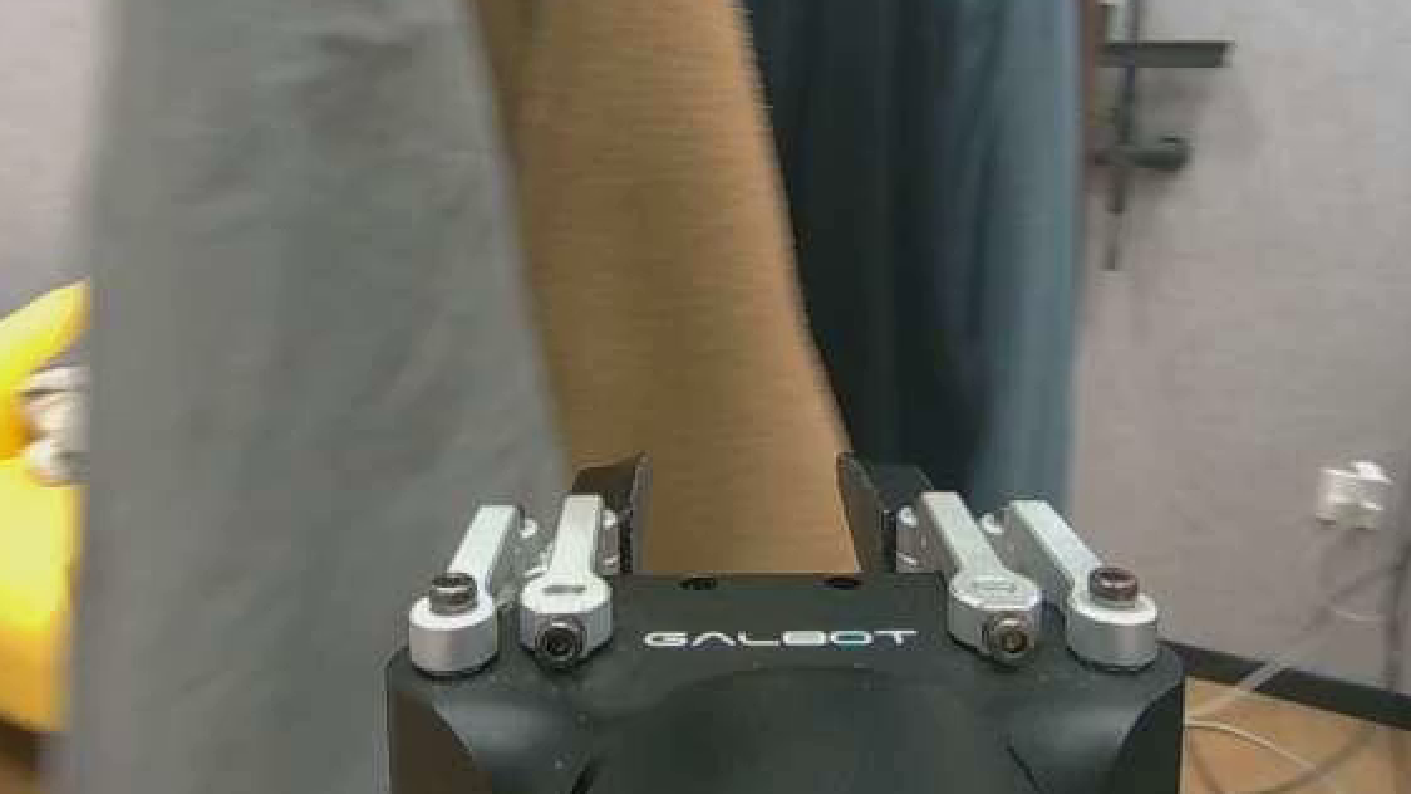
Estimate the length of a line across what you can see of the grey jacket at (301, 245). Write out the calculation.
True size: about 8.6 cm
Edge pixels: (95, 253), (514, 237)
Size in pixels = sqrt((514 - 95)^2 + (253 - 237)^2) = 419 px
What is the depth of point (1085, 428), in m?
1.75
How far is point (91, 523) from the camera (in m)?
0.18
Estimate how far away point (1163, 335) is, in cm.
169.1
